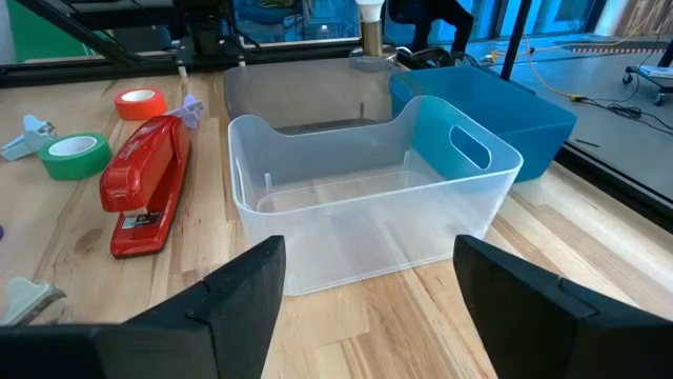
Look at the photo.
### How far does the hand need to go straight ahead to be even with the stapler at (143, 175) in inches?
6.3 in

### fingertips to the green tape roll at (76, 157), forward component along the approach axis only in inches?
9.4 in

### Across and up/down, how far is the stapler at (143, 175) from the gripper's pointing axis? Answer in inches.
left: 6.7 in and down: 1.1 in

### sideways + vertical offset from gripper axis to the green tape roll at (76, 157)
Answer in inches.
left: 11.2 in and down: 1.4 in

